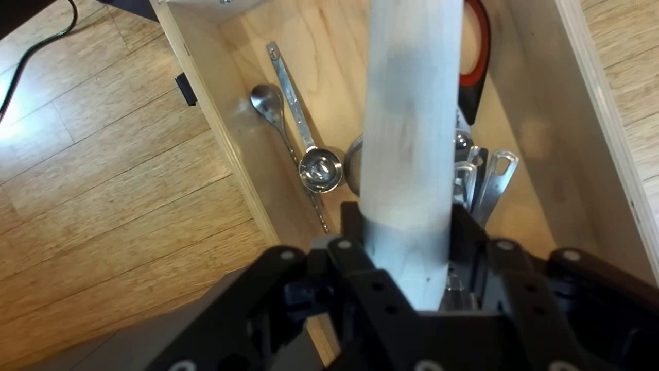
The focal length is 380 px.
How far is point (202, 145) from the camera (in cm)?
110.1
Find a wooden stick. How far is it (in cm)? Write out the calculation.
Pixel: (415, 24)
Edges: (362, 150), (453, 155)
Size in pixels = sqrt((453 - 362)^2 + (155 - 150)^2) = 91 px
Actual size ≈ 3.7 cm
Depth = focal length * actual size / size in pixels = 380 * 3.7 / 91 = 15.5 cm
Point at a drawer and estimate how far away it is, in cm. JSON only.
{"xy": [573, 204], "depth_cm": 34.7}
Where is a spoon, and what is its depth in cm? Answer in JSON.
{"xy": [266, 97], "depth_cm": 36.8}
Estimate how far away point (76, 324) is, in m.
1.301
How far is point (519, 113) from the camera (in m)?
0.344
